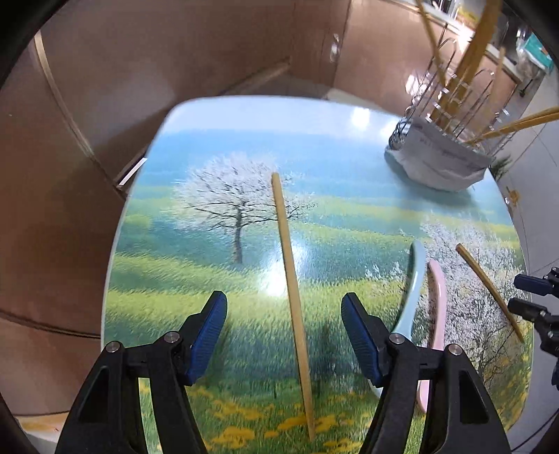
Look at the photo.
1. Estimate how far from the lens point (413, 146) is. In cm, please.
18.4 centimetres
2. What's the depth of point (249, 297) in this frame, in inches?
6.2 inches
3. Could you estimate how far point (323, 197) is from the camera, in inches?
7.8 inches
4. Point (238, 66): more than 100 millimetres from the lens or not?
Yes
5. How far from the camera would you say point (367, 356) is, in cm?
7.4 centimetres
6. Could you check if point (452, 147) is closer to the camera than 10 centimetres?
No
